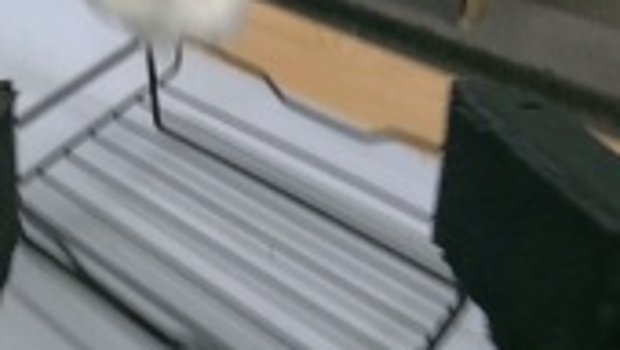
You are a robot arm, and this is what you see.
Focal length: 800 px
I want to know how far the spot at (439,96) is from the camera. Close to 20.1 in.
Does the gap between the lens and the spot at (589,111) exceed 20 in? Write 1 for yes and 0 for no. 1
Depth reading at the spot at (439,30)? The spot at (439,30) sits about 63.5 in away.
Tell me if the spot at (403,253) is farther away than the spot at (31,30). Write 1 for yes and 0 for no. 0
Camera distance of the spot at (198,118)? I'd estimate 18.1 in.
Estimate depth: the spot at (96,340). Estimated at 13.8 in.
